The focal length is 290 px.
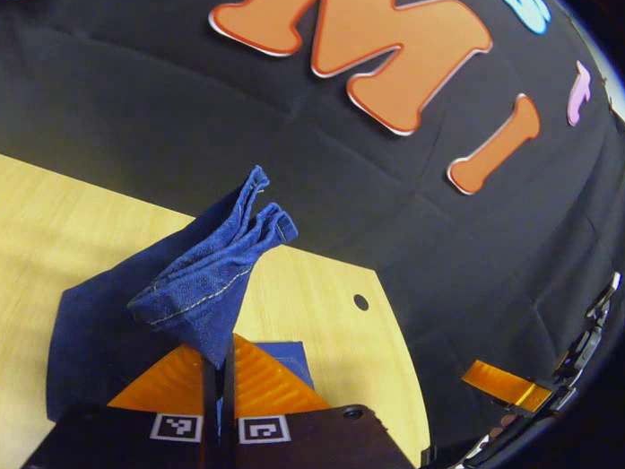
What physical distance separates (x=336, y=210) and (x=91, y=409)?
0.600 metres

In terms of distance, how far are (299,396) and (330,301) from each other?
0.620 meters

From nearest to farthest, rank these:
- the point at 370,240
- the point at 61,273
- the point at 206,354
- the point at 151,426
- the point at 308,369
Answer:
the point at 151,426 → the point at 206,354 → the point at 61,273 → the point at 308,369 → the point at 370,240

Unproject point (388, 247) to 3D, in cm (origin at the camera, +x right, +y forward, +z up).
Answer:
(22.0, 80.1, -4.1)

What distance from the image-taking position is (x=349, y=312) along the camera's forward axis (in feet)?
2.353

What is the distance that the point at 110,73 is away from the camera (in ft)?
0.868

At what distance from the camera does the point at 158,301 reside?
10.5 centimetres

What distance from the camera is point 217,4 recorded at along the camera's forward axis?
0.233 m

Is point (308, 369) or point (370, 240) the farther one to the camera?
point (370, 240)

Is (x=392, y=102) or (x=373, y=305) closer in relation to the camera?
(x=392, y=102)

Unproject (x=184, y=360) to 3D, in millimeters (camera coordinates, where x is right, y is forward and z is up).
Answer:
(-51, 104, -63)

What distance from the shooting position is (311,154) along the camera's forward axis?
485 mm

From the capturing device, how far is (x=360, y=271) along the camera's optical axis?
2.845 ft

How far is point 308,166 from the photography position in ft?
1.665

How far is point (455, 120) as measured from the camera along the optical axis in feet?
1.477

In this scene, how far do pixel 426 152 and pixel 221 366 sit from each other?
54.1cm

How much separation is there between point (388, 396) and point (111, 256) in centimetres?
75.4

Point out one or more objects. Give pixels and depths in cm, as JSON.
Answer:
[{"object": "cuffs", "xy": [213, 282], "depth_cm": 11.7}]
